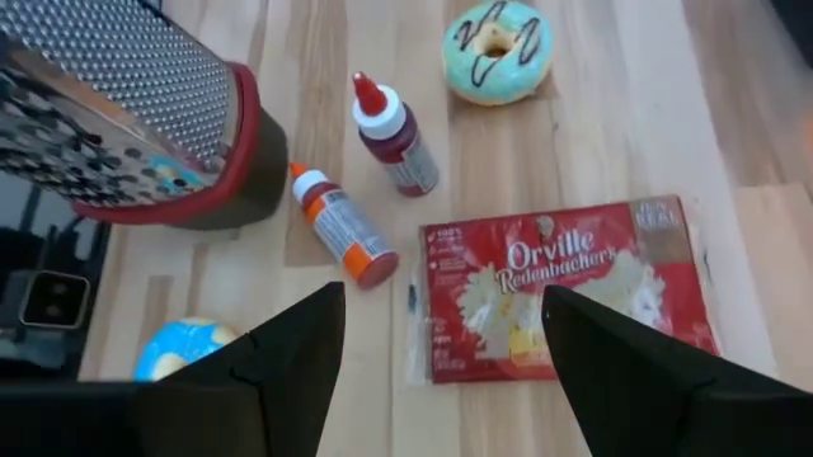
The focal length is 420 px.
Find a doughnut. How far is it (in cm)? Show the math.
Location: (498, 39)
Edges: (443, 53), (551, 53)
Size in the image = 551 - 443 = 108 px
Actual size: about 7.7 cm
Distance = focal length * actual size / size in the image = 420 * 7.7 / 108 = 29.9 cm
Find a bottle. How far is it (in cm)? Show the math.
Location: (382, 113)
Edges: (366, 145), (416, 120)
Size in the image = sqrt((416 - 366)^2 + (145 - 120)^2) = 56 px
Actual size: about 3.3 cm
Distance = focal length * actual size / size in the image = 420 * 3.3 / 56 = 24.8 cm
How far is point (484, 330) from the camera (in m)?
0.255
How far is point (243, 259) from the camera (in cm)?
33.6
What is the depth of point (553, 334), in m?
0.099
